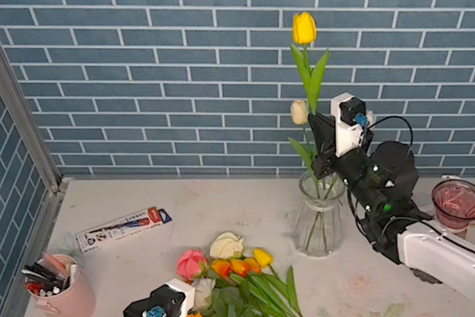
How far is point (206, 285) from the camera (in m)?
0.955
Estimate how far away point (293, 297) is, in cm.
101.5
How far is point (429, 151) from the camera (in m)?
1.210
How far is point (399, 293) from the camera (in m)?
1.027
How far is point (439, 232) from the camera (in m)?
0.683
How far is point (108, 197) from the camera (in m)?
1.204
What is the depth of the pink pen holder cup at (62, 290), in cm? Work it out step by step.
Real size ≈ 9.9 cm
Endpoints: (40, 309), (84, 272)
Size in pixels = √((84 − 40)² + (309 − 272)²) = 57 px
Focal length ≈ 510 px
Distance = focal length × real size ÷ size in pixels = 510 × 9.9 ÷ 57 = 88.6 cm
